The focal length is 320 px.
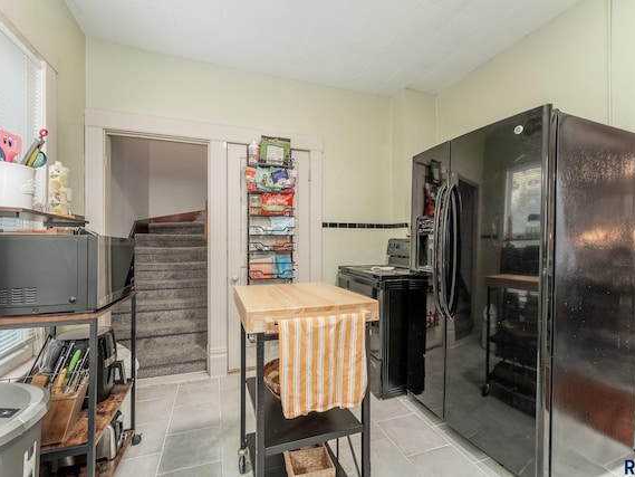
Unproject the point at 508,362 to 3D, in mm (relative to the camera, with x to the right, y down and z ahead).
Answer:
(937, 609, 1551)

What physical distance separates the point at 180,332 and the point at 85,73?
95.4 inches

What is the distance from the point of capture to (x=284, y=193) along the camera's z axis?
2882mm

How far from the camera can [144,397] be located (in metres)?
2.41

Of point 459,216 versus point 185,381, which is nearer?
point 459,216

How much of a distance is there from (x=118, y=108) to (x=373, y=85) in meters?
2.27

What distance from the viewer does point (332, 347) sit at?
1.16 m

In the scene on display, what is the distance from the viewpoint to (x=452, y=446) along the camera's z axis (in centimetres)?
185

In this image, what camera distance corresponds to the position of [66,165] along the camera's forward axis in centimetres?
227

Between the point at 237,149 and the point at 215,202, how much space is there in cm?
52

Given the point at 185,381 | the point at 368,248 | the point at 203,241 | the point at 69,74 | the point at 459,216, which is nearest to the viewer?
the point at 459,216

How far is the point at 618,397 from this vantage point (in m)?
1.62

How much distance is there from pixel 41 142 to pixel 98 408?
4.03ft

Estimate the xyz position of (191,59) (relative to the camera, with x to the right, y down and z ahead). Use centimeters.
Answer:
(-108, -152, 268)

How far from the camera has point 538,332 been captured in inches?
55.5

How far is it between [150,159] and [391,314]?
14.6 feet

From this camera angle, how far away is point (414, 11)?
210cm

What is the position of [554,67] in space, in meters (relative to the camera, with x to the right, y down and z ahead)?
(1.63, -1.18, 2.18)

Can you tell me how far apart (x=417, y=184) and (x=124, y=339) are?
126 inches

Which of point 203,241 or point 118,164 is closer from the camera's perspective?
point 118,164

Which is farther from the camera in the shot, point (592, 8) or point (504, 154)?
point (592, 8)

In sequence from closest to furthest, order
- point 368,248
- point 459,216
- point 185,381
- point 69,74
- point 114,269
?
point 114,269 < point 459,216 < point 69,74 < point 185,381 < point 368,248

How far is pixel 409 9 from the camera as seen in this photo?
6.82 ft
